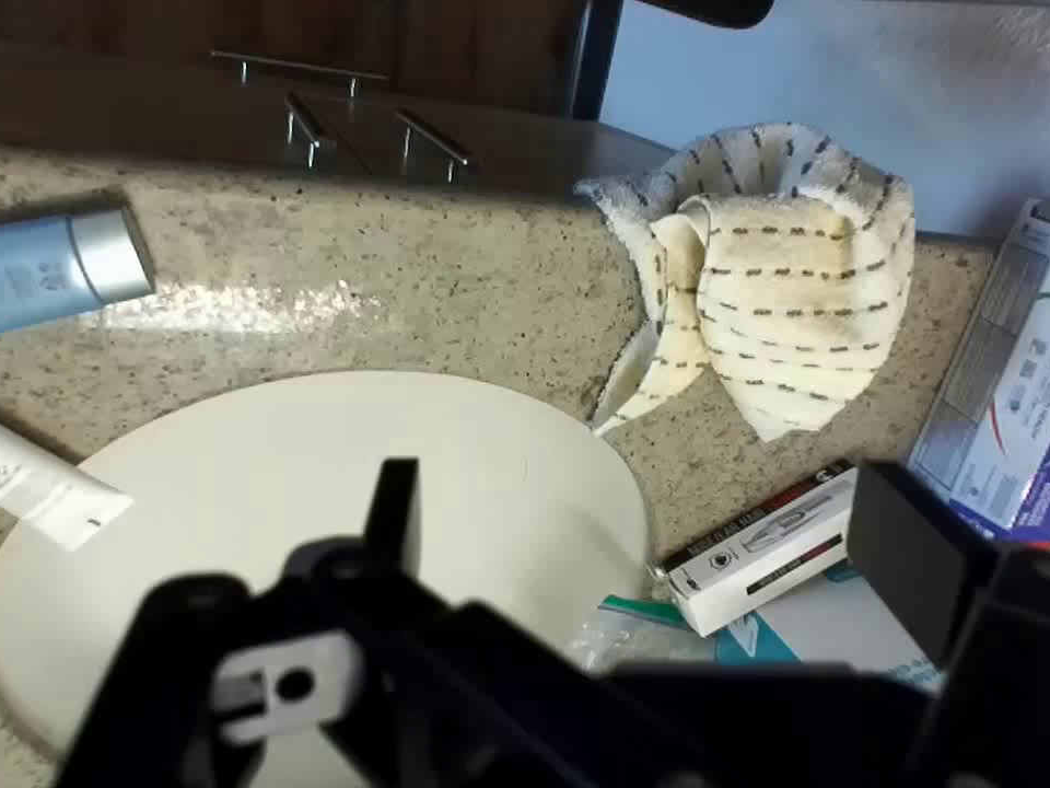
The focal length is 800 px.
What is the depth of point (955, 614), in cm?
12.6
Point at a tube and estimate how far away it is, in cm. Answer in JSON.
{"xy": [61, 501], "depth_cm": 40.1}
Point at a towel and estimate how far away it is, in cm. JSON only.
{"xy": [761, 226], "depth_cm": 41.9}
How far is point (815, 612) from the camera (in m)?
0.563
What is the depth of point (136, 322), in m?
0.389
